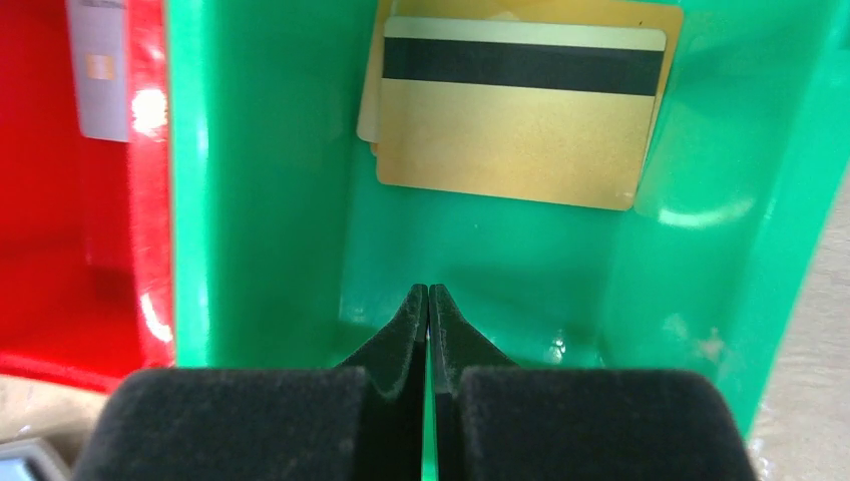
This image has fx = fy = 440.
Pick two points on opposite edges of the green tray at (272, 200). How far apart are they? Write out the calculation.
True span ≈ 11.8 cm
Edges: (174, 215), (823, 215)
Span in the image = 823 - 174 = 649 px
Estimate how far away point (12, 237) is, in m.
0.16
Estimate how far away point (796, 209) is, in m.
0.07
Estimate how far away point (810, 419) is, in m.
0.15
